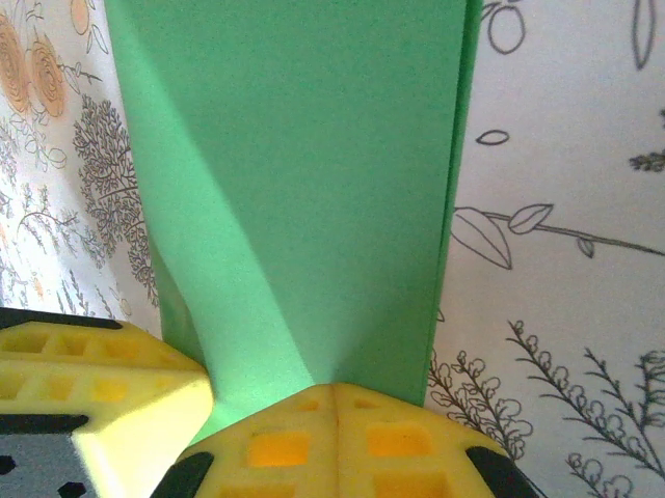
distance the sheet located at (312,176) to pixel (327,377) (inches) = 1.8
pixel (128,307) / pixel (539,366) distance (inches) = 5.9
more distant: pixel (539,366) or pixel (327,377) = pixel (327,377)
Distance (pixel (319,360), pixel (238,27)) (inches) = 2.8
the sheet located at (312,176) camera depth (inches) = 3.1
